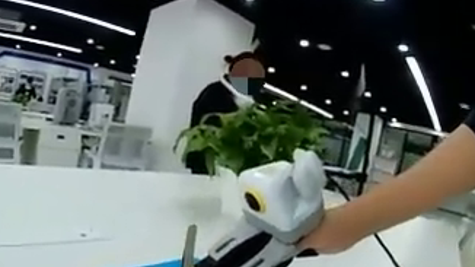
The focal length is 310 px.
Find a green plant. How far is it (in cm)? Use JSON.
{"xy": [255, 136], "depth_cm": 72.2}
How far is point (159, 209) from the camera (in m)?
0.76
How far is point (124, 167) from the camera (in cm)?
272.7
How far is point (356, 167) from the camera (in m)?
2.05
